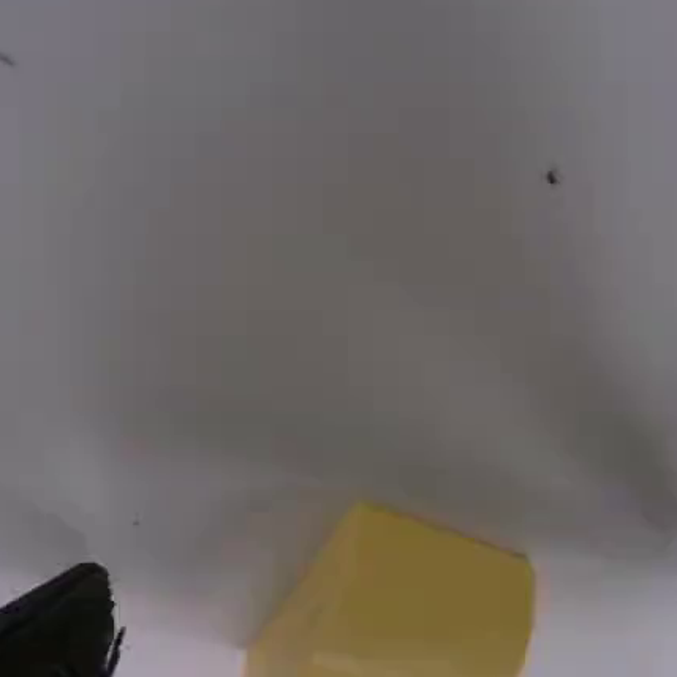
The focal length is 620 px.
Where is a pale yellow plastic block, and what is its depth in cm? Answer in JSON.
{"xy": [400, 638], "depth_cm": 8.9}
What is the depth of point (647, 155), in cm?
6.5
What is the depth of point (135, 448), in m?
0.089
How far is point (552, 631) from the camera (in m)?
0.118
